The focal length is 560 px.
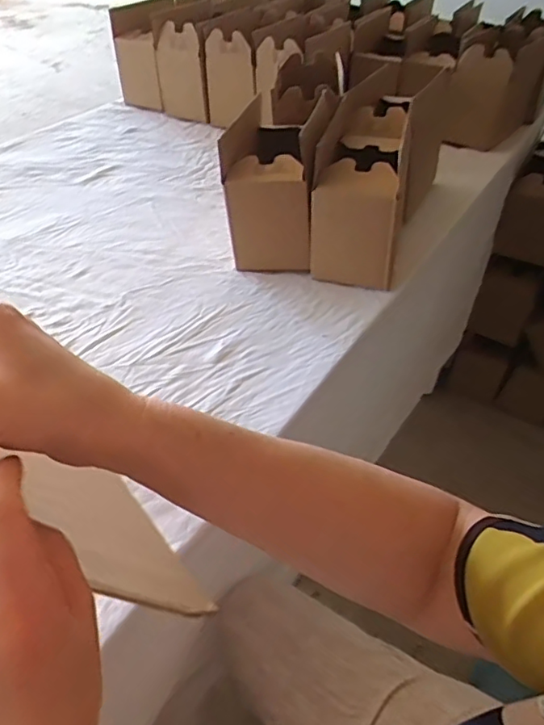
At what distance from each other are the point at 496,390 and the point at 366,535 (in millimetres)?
1304

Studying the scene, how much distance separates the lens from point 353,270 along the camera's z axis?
2.465 ft

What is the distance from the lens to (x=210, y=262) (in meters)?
0.814

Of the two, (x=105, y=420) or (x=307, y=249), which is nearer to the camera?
(x=105, y=420)

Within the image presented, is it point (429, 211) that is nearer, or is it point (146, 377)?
point (146, 377)

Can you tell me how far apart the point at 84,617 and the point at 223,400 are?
0.369 m

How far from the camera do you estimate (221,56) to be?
1.125 m

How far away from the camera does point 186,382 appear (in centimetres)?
62.2

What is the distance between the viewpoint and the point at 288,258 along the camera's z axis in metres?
0.774

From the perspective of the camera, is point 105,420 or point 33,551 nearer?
point 33,551

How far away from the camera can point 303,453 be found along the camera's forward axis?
324 mm

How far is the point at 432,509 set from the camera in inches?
13.63

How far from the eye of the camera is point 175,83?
1.218m

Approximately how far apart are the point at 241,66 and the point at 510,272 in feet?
2.384

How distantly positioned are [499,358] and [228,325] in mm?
977

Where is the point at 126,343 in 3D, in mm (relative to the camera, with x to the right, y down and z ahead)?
(-177, -23, 675)

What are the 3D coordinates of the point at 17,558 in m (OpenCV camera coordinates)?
(-0.099, 0.076, 0.217)

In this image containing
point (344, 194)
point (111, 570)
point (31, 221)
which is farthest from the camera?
point (31, 221)

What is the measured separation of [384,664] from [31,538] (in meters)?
0.480

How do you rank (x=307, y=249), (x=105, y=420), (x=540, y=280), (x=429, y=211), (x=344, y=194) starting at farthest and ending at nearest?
(x=540, y=280), (x=429, y=211), (x=307, y=249), (x=344, y=194), (x=105, y=420)

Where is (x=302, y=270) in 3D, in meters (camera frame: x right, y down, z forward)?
(0.042, -0.128, 0.779)

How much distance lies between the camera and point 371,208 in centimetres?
68.3

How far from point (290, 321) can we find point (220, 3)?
124.9 centimetres
